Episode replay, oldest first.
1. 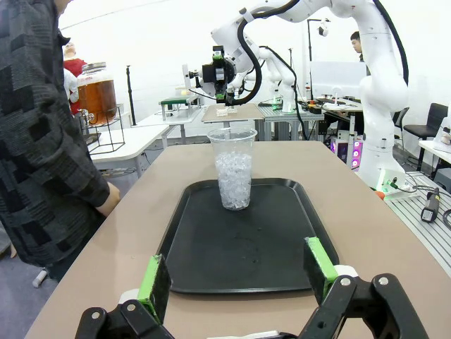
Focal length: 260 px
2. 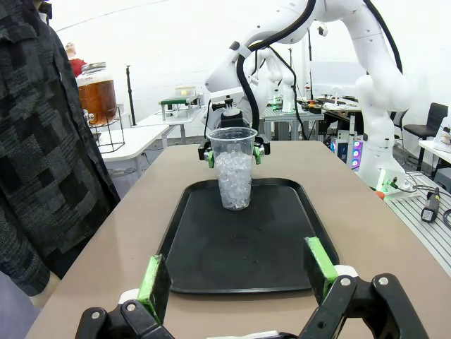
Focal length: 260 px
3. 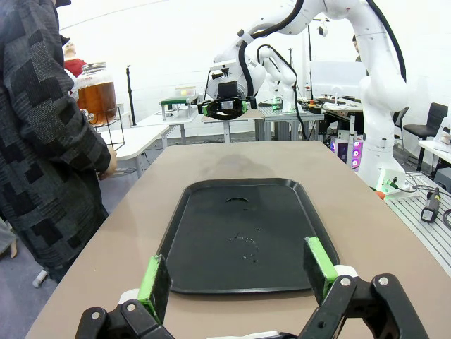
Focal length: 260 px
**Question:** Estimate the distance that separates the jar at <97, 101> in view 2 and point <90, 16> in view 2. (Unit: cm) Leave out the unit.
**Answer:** 335.7

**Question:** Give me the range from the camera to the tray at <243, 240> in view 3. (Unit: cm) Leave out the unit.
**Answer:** 41.1

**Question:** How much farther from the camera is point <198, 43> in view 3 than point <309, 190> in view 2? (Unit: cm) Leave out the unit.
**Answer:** 260.2

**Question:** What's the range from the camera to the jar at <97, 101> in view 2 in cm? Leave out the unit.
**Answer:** 89.1

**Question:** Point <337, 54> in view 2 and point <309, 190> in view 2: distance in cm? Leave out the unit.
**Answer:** 325.7

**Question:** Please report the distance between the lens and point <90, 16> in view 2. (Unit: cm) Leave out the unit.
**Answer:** 297.5

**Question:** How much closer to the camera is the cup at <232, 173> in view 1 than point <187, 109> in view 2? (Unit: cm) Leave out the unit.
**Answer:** 216.9

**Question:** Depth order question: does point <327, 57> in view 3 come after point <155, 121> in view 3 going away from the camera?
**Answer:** yes

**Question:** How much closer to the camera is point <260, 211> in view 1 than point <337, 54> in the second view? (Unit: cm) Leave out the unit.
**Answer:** 253.0

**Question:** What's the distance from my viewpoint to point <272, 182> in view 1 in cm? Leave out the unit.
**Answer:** 59.0

